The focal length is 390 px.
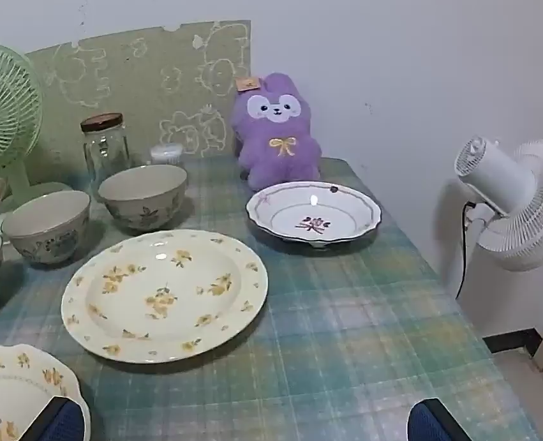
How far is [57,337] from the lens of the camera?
0.345m

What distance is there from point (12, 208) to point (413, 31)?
2.683 ft

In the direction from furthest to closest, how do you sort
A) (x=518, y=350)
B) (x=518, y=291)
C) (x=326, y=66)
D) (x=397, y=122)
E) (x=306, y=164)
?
(x=518, y=350), (x=518, y=291), (x=397, y=122), (x=326, y=66), (x=306, y=164)

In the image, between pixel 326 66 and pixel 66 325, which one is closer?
pixel 66 325

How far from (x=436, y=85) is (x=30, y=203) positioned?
0.781 metres

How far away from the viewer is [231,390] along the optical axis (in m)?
0.296

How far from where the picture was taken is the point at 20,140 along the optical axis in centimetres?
48.3

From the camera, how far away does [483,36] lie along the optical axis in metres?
0.706

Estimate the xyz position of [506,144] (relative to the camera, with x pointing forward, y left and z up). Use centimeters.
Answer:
(83.2, -57.2, 20.8)

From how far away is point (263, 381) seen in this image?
30.4 cm

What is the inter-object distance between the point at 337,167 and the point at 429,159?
0.247m

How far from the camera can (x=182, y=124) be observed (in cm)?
72.6

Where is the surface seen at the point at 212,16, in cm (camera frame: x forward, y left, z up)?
(63.9, 9.8, 37.4)

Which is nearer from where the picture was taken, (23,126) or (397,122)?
(23,126)

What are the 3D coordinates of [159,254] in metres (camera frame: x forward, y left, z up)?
(0.439, 0.128, -0.038)

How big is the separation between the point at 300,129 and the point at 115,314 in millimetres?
424

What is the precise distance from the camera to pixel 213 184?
26.37 inches

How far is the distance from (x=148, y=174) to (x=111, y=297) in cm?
23.5

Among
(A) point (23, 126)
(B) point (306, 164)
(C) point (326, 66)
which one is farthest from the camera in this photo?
(C) point (326, 66)

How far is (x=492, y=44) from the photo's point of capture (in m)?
0.716

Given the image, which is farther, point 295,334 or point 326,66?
point 326,66

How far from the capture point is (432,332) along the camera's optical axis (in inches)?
13.86

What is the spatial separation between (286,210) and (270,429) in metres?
0.343
